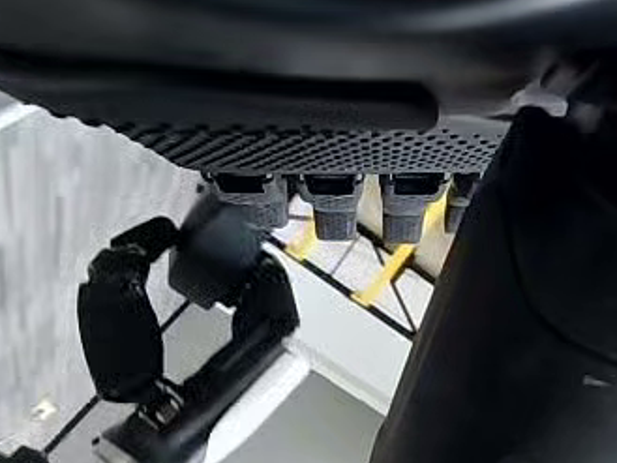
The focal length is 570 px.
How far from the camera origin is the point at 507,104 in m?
0.067

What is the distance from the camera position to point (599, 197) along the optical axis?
0.059 m

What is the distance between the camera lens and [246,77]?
0.230 ft

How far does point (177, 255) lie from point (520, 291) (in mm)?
317

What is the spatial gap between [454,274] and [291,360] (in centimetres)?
27.6

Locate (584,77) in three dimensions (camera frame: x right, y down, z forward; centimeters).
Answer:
(3.0, -1.6, 5.9)

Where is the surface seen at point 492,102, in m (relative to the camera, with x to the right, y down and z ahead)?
(0.022, -0.016, 0.067)

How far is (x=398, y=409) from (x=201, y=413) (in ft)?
0.882

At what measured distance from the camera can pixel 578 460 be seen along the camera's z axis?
0.067 meters

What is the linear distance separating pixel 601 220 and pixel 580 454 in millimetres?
31

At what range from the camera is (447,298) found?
0.075 m

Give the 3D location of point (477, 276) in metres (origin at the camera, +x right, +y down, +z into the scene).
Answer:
(0.021, 0.006, 0.069)

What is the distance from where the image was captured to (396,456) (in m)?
0.088

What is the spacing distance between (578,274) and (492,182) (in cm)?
1.5

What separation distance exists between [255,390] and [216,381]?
0.078 ft

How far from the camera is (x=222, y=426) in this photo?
0.334 metres

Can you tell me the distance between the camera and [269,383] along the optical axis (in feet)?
1.098

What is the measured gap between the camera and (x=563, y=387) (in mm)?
65
